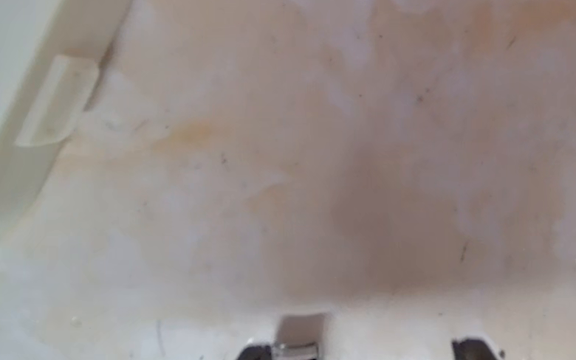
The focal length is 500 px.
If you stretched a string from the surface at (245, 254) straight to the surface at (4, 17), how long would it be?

7.5 centimeters.

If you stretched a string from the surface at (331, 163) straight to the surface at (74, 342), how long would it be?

8.1 centimeters.

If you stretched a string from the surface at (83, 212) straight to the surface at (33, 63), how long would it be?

4.3 centimeters.

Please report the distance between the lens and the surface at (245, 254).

13.8 centimeters.

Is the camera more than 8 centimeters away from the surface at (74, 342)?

Yes.

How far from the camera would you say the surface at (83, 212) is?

14.2 centimeters.

